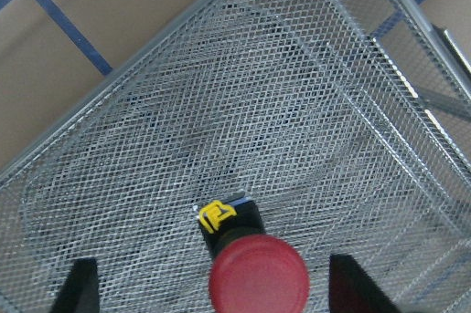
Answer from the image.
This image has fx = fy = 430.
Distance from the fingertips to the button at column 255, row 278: 0.9 in.
